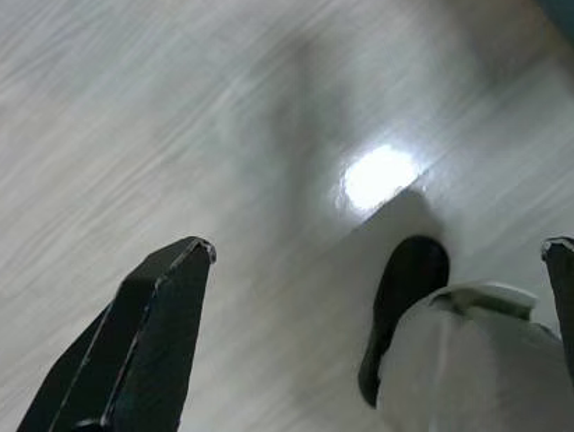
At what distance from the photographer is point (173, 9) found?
2.304ft

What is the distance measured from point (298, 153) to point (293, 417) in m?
0.33

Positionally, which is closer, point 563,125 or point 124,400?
point 124,400

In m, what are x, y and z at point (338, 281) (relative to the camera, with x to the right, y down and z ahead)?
(0.064, 0.080, 0.699)

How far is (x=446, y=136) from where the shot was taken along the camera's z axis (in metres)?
0.66

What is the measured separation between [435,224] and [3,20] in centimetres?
58.5

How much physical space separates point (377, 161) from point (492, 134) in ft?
0.46

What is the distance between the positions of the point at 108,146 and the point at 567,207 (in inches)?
22.33

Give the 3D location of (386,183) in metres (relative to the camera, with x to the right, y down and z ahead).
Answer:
(0.120, -0.039, 0.681)

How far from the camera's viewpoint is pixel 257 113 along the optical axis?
0.70m

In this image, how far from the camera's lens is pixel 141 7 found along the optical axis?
70.8 centimetres

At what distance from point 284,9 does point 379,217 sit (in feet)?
0.91

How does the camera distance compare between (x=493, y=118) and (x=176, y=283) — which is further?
(x=493, y=118)

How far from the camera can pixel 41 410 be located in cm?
7.1

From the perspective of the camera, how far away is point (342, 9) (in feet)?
2.19

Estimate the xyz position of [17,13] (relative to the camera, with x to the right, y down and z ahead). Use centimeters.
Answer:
(-33.0, -25.0, 72.1)

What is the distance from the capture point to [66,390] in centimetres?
7.3

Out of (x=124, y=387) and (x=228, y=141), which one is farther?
(x=228, y=141)

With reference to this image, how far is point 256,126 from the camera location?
0.70 meters

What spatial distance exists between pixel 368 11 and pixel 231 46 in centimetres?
17.2

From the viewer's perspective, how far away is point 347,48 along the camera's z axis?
0.68m
